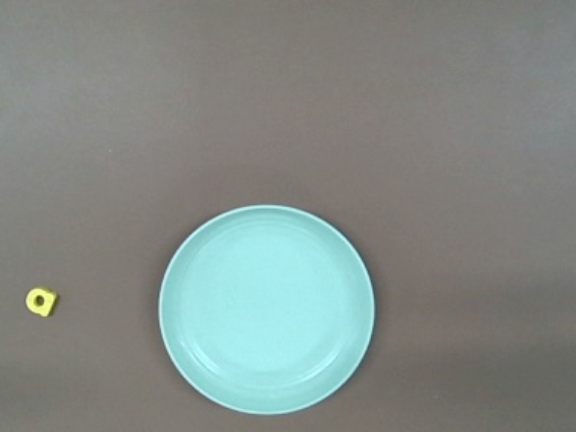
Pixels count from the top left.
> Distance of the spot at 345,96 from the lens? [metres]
0.55
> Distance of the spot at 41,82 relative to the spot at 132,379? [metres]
0.30
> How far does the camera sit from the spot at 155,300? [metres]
0.56
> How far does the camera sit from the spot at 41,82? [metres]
0.54
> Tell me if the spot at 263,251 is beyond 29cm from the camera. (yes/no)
yes
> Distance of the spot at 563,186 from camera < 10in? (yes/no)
no
